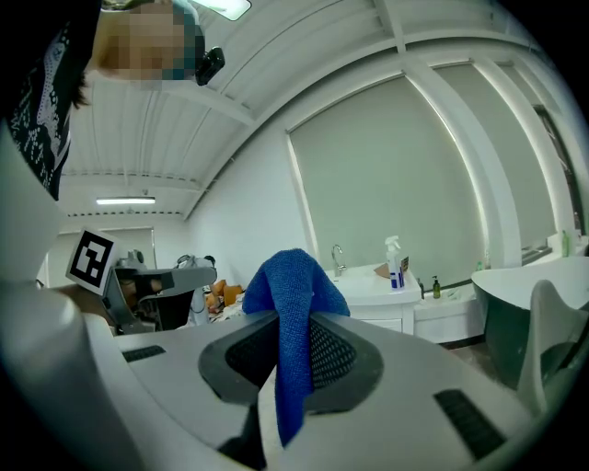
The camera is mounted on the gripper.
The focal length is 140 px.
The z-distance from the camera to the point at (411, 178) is 0.89 metres.
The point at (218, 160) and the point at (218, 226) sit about 1.21 metres from each other.
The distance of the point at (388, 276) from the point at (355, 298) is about 0.32 metres.
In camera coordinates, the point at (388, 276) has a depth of 0.72 metres.
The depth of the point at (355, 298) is 0.57 metres.
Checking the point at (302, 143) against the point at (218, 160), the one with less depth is the point at (302, 143).
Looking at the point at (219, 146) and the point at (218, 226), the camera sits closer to the point at (219, 146).
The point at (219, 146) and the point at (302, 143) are 1.42 metres apart.
